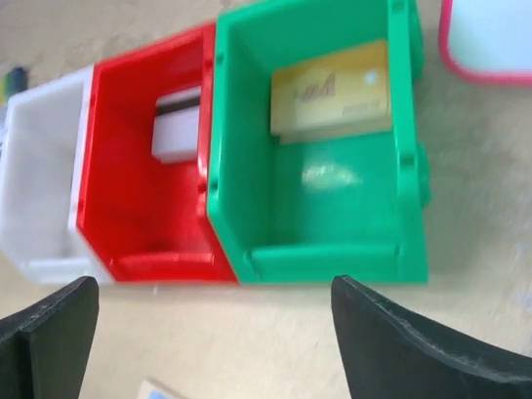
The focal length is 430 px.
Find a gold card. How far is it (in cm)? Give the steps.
Pixel: (331, 93)
Edge pixels: (324, 56), (335, 137)
Apparent span = √((335 − 324)² + (137 − 56)²) = 82 px
Actual span ≈ 6.1 cm
Distance = focal length × actual span / apparent span = 430 × 6.1 / 82 = 32.0 cm
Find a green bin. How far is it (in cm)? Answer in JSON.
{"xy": [324, 264], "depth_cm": 25.9}
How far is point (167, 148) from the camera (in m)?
0.371
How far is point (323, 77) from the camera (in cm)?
30.8
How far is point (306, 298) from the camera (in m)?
0.305
